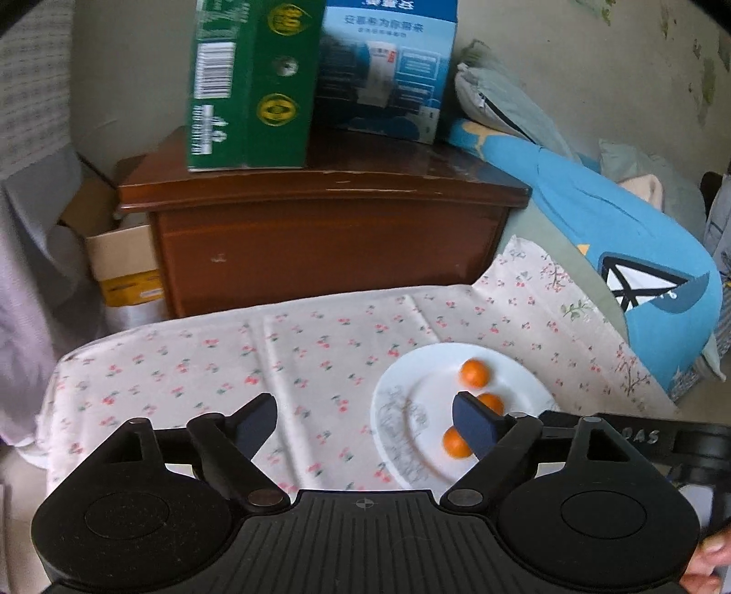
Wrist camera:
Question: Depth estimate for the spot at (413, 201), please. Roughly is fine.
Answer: Around 370 millimeters.

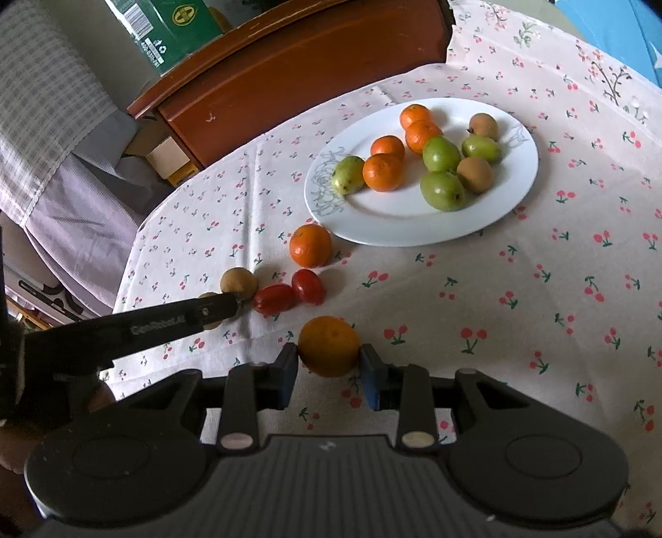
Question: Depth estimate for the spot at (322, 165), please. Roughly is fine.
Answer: Around 281 millimeters.

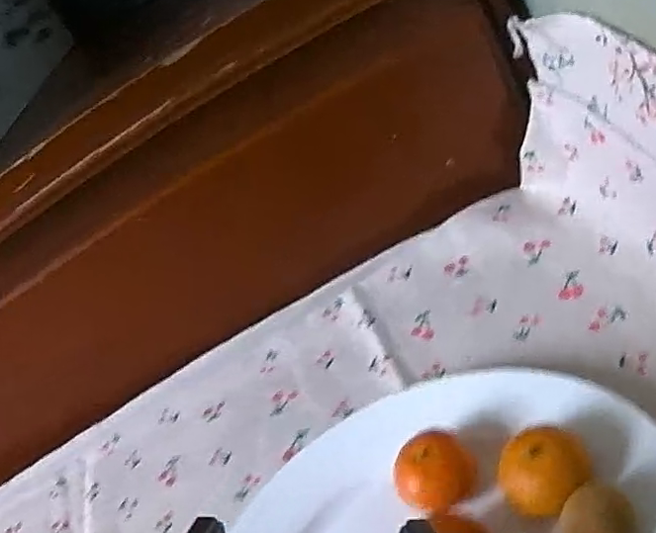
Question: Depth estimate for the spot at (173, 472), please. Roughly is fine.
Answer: Around 370 millimeters.

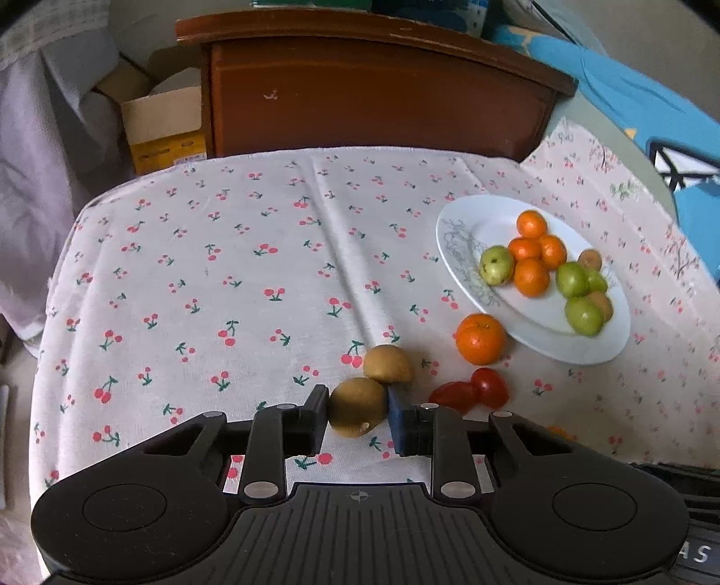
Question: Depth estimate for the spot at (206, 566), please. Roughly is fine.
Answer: Around 38 millimeters.

